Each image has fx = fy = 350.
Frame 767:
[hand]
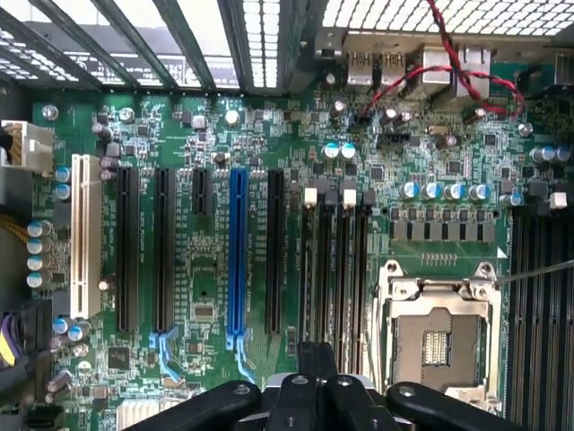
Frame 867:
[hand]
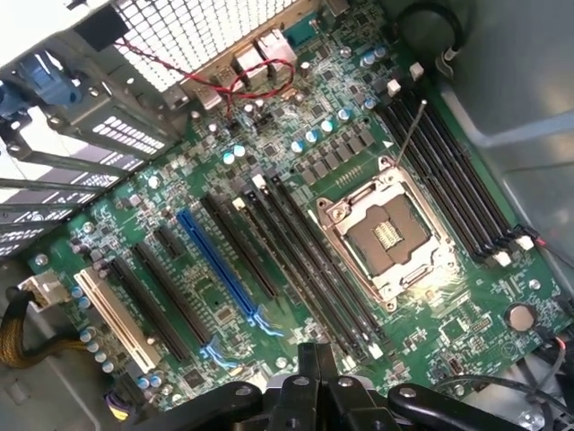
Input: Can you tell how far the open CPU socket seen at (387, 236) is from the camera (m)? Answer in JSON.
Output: {"estimate_m": 0.266}
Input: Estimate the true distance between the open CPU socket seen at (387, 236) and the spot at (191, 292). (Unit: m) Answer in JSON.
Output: {"estimate_m": 0.153}
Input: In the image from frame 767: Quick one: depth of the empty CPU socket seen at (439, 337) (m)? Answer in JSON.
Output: {"estimate_m": 0.206}
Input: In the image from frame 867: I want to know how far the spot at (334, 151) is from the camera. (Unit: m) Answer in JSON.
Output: {"estimate_m": 0.262}
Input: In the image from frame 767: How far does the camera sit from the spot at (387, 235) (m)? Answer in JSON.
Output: {"estimate_m": 0.204}
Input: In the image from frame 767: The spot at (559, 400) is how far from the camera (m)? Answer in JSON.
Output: {"estimate_m": 0.207}
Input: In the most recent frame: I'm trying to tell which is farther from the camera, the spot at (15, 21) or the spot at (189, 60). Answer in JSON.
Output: {"estimate": "spot at (189, 60)"}
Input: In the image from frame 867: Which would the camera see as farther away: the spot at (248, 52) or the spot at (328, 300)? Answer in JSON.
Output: {"estimate": "spot at (328, 300)"}
